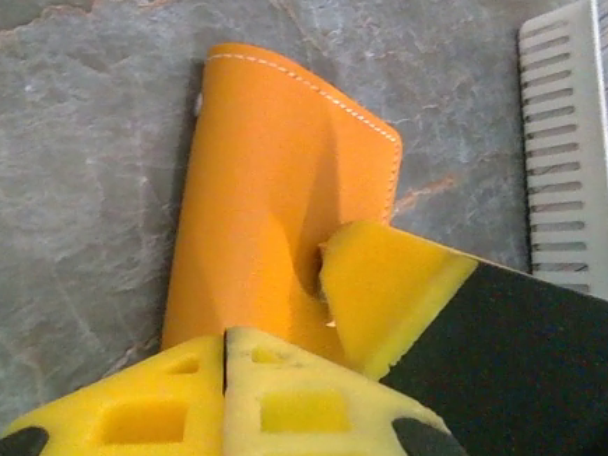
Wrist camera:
How far does the arm still need to advance before the fingertips are even with the long white slotted plastic tray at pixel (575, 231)? Tell me briefly.
The long white slotted plastic tray: 14.9 centimetres.
In order to align with the long white slotted plastic tray, should the arm translate left or right? Tell me briefly.
From what I can see, right.
